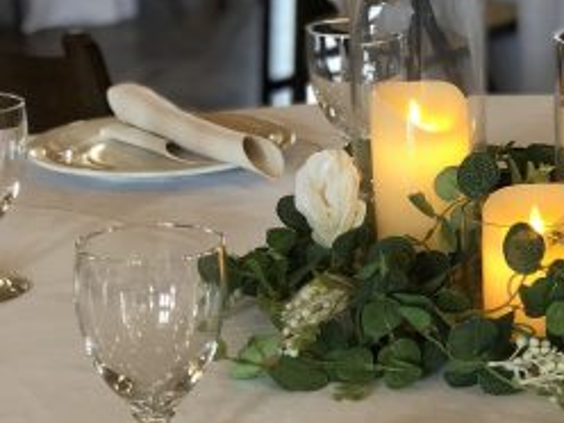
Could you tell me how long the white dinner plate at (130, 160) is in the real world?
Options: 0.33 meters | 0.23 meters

0.23 meters

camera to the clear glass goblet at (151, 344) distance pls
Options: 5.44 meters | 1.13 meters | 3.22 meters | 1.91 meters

1.91 meters

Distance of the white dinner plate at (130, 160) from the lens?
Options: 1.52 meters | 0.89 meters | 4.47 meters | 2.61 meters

2.61 meters

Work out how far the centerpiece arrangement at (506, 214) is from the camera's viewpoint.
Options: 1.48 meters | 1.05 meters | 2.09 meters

2.09 meters

